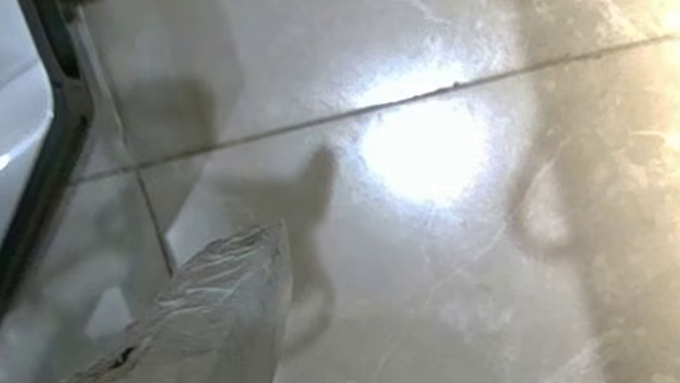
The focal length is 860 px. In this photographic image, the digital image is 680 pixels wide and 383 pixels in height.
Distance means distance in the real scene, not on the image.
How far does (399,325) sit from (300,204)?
0.433ft

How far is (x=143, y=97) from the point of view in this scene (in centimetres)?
73.4

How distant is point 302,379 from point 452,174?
8.57 inches

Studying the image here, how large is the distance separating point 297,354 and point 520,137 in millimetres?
267

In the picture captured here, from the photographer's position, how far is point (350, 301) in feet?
2.44

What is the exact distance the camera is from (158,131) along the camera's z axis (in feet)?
2.41

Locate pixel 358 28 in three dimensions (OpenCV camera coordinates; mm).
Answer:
(19, -131, 733)

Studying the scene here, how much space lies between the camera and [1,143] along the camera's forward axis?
49.6cm

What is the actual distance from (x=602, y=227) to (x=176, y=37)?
0.38 meters

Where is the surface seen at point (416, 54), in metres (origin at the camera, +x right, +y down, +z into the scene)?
(0.066, -0.112, 0.734)

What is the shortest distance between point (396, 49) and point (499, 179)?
0.14 metres

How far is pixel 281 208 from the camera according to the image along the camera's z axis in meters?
0.74

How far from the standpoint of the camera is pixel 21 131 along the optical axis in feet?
1.63

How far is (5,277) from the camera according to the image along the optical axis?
0.53 m

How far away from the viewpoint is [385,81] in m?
0.73

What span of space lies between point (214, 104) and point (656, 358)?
445mm

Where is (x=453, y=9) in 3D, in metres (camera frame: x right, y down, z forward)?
(0.097, -0.150, 0.733)

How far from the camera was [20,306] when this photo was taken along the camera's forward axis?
74.1 centimetres
